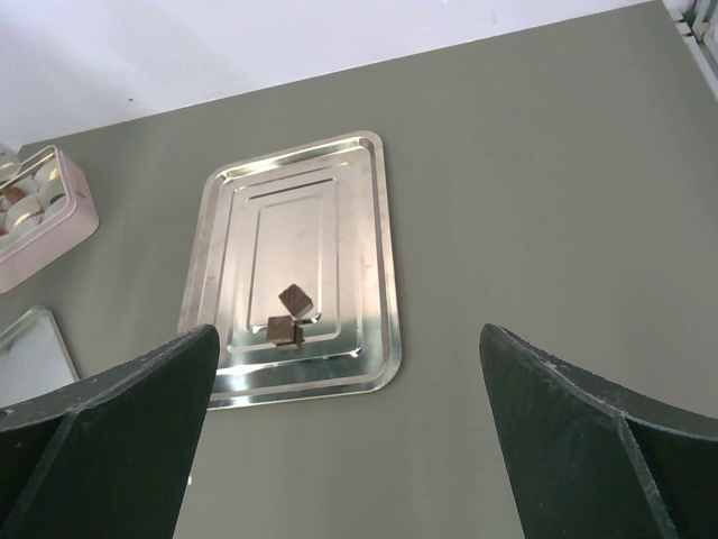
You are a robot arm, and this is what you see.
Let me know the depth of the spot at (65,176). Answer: 657 millimeters
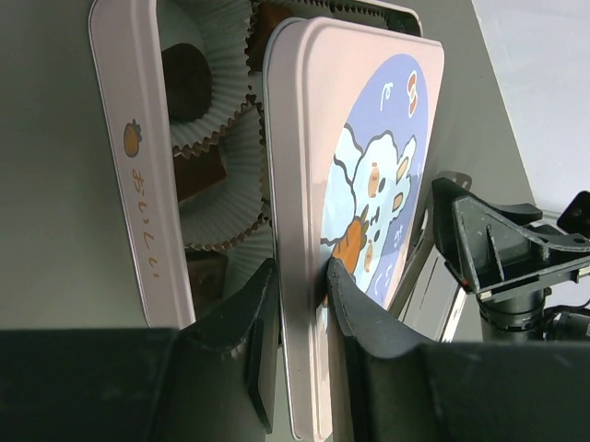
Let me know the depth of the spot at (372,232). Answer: 183 millimeters
